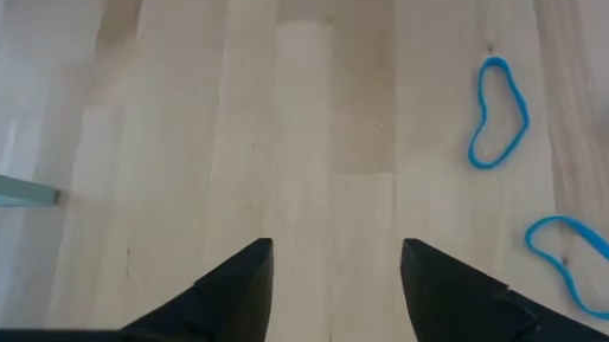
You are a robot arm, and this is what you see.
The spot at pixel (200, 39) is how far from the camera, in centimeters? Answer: ~34.0 cm.
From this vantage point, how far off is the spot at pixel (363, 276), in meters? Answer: ~0.248 m.
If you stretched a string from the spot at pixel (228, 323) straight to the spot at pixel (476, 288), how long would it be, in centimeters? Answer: ~4.8 cm.
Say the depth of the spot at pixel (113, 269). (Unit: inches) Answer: ~11.9 in.
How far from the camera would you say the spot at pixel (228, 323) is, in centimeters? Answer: ~6.2 cm.
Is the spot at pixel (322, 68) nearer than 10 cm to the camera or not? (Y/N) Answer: N.
